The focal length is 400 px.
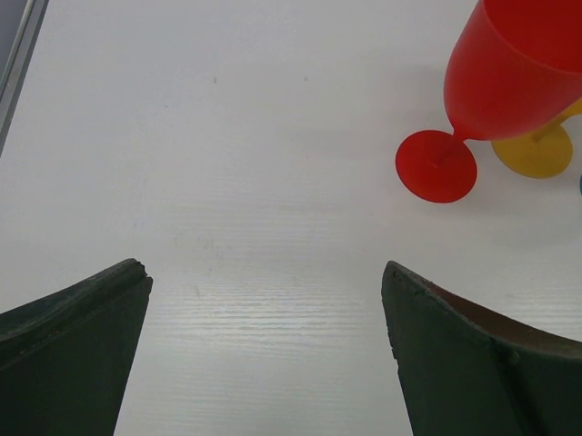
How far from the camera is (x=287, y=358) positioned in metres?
0.304

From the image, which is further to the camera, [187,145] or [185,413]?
[187,145]

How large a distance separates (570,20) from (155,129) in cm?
32.6

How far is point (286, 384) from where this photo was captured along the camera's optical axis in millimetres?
297

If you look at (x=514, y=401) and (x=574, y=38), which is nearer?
(x=514, y=401)

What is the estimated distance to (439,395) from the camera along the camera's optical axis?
0.315 ft

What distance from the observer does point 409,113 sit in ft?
1.276

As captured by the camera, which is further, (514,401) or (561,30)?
(561,30)

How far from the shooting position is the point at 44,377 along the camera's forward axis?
0.268 feet

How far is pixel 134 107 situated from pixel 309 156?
18.0 cm

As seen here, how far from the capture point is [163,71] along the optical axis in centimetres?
39.9

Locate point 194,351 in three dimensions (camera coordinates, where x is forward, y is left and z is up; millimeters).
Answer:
(303, 76, -105)

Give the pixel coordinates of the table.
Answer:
(249, 183)

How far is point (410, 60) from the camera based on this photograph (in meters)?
0.413

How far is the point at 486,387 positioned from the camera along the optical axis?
2.93 inches

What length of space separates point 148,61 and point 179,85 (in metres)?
0.048

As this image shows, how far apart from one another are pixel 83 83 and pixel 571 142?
1.577 ft

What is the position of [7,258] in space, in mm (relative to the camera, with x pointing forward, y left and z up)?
(324, 242, -35)
